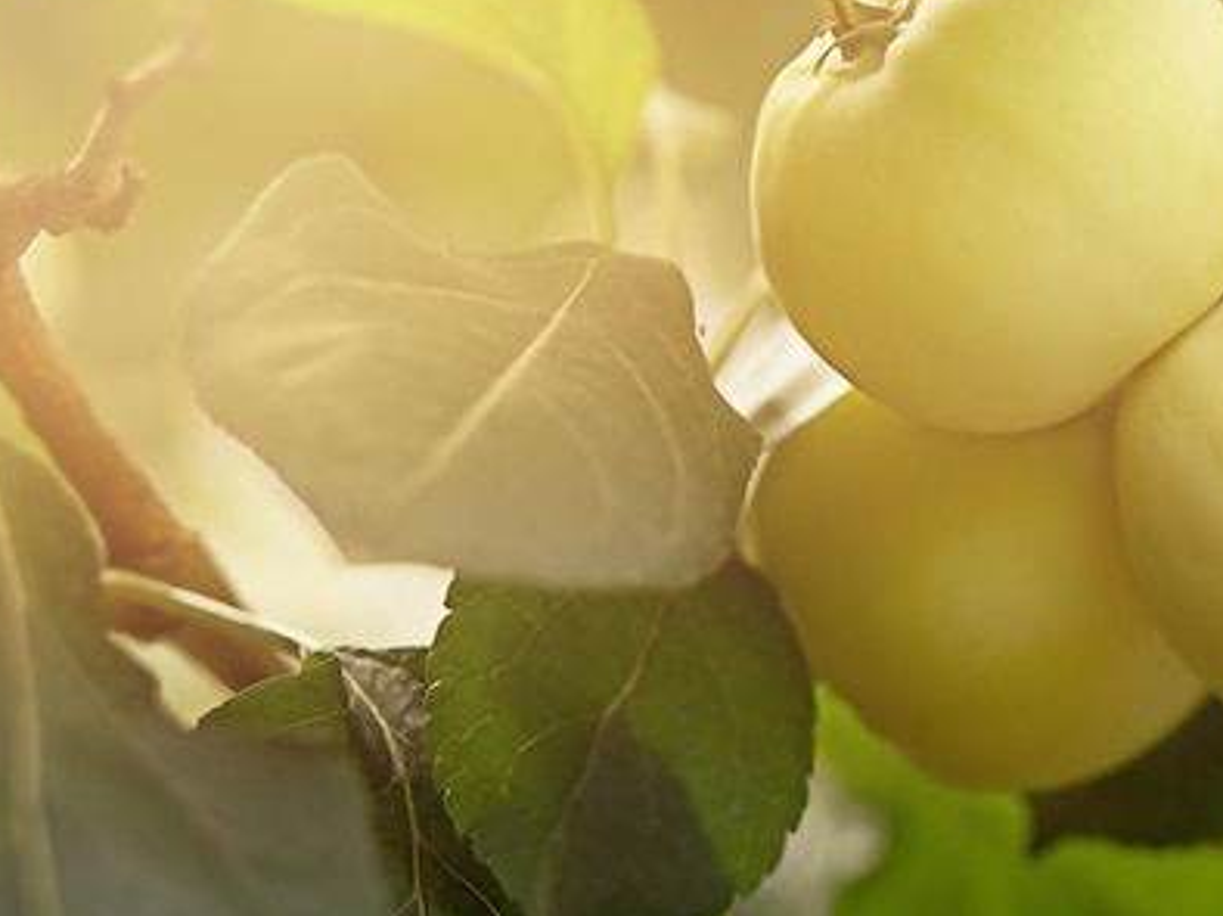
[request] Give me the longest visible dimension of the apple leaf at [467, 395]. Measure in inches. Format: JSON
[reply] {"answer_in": 2.5}
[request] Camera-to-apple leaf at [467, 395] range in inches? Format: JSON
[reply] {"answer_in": 14.5}
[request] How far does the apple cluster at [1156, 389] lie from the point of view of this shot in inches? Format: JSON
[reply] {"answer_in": 16.3}
